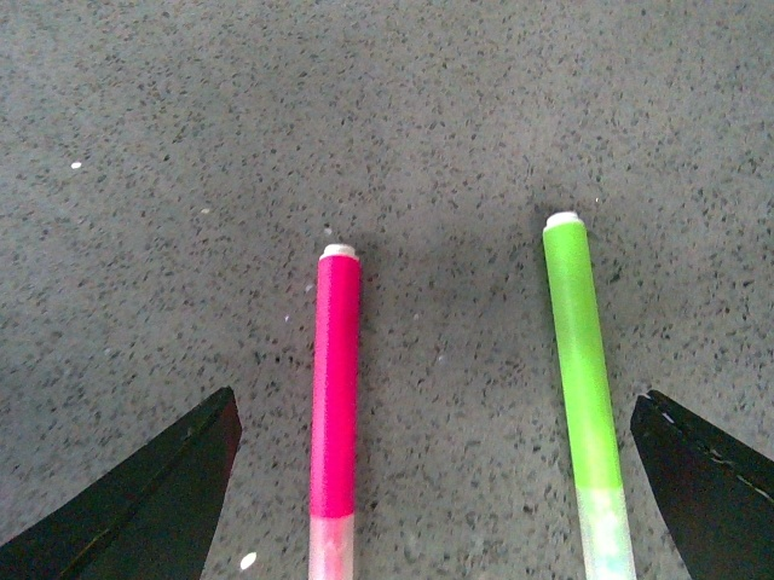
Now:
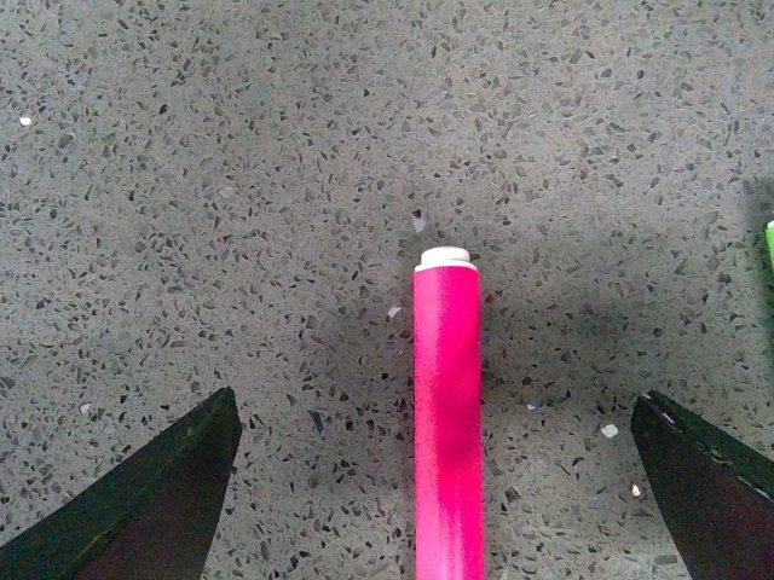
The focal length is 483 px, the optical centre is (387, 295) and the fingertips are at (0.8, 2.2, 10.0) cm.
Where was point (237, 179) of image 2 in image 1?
[213, 203]
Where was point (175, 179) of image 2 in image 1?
[173, 203]
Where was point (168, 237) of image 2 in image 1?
[166, 240]
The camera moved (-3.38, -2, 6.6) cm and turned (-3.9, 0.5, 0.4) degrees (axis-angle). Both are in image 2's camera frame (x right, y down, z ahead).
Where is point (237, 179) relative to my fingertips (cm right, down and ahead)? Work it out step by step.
In image 1: (213, 203)
Lens distortion: small
With the camera's turn undone = (213, 203) rotated by (3.9, -0.5, -0.4) degrees = (205, 169)
Disparity in x = 205 - 237 = -32 px
Pixels from centre = 205 - 387 = -182 px
Depth = (focal length * move right - pixels from centre * move ahead) / disparity = (483 * (-3.38) - (-182) * 6.6) / (-32) = (-1632.54 - (-1201.2)) / (-32) = -431.34 / (-32) = 13.5 cm
Right of the camera = (x - centre x) * depth / focal length = (237 - 387) * 13.5 / 483 = -4.2 cm
Down from the camera = (y - centre y) * depth / focal length = (179 - 295) * 13.5 / 483 = -3.2 cm
Offset = (right, down, depth) - fingertips = (-4.2, -3.2, 13.5) - (0.8, 2.2, 10.0) = (-5.0, -5.4, 3.5) cm
Is that point where the fingertips would close? no
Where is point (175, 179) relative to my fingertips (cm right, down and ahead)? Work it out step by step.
In image 1: (173, 203)
Lens distortion: small, but the point shifts too little to triangulate reliably
Depth by eye ~ 13.3 cm
Right of the camera = (x - centre x) * depth / focal length = (175 - 387) * 13.3 / 483 = -5.8 cm
Down from the camera = (y - centre y) * depth / focal length = (179 - 295) * 13.3 / 483 = -3.2 cm
Offset = (right, down, depth) - fingertips = (-5.8, -3.2, 13.3) - (0.8, 2.2, 10.0) = (-6.6, -5.4, 3.3) cm
Is that point where the fingertips would close? no
